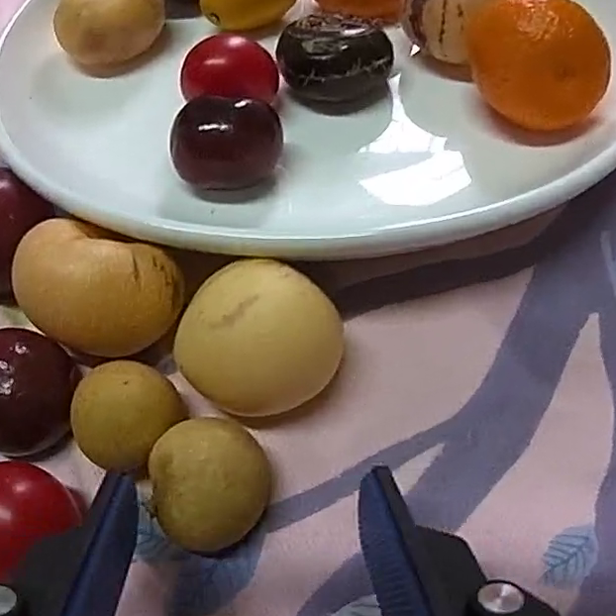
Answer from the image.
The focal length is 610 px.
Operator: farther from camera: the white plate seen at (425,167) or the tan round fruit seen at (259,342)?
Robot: The white plate is further away.
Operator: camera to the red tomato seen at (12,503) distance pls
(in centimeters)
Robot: Estimated at 12.2 cm.
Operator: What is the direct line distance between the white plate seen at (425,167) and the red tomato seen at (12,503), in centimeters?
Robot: 15.0 cm
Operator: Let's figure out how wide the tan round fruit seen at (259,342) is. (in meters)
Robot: 0.036 m, roughly.
